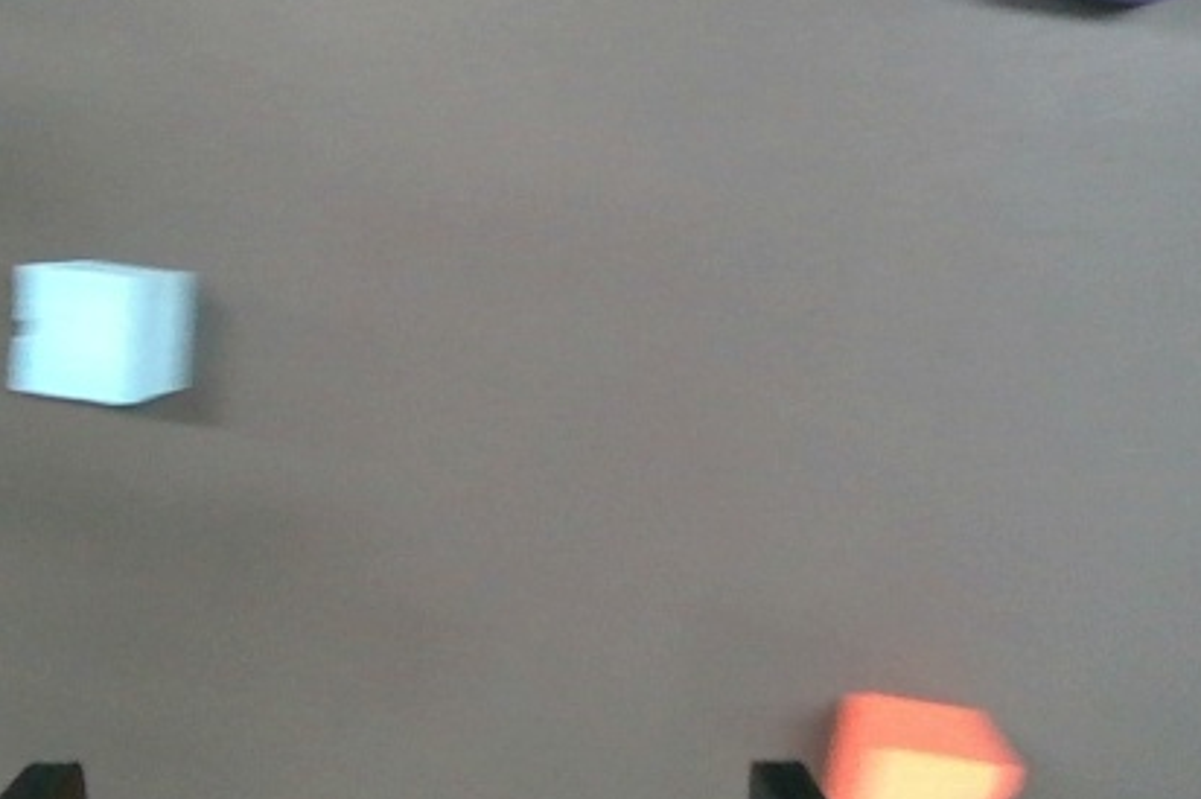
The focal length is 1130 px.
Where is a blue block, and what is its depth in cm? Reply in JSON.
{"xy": [103, 328], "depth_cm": 54.6}
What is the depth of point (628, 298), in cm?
56.0
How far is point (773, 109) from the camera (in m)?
0.54
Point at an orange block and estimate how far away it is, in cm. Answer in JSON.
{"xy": [925, 777], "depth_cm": 51.9}
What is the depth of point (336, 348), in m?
0.58
